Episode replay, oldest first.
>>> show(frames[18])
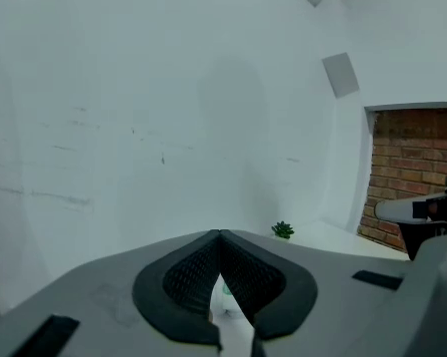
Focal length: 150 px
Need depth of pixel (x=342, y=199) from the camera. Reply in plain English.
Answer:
Measured from the camera, pixel (x=342, y=199) is 659 millimetres away.
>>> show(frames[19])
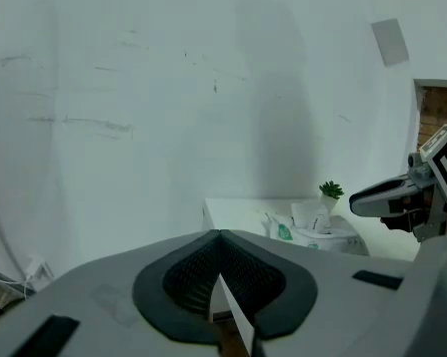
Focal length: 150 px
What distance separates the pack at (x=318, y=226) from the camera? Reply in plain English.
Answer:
The distance from the camera to the pack at (x=318, y=226) is 232 millimetres.
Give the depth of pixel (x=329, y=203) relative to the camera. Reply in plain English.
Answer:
Pixel (x=329, y=203) is at a depth of 398 millimetres.
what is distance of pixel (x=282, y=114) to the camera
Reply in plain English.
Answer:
In this image, the depth of pixel (x=282, y=114) is roughly 347 millimetres.
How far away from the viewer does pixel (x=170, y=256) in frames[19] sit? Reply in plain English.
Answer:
Pixel (x=170, y=256) in frames[19] is at a depth of 68 millimetres.
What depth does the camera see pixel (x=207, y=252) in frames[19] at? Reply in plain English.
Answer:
Relative to the camera, pixel (x=207, y=252) in frames[19] sits at a depth of 86 millimetres.
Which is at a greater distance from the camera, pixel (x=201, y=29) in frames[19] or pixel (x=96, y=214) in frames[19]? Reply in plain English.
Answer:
Comparing how far pixel (x=201, y=29) in frames[19] and pixel (x=96, y=214) in frames[19] are from the camera, the farther is pixel (x=96, y=214) in frames[19].
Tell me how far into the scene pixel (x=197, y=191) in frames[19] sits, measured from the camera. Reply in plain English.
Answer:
In camera coordinates, pixel (x=197, y=191) in frames[19] has a depth of 344 millimetres.
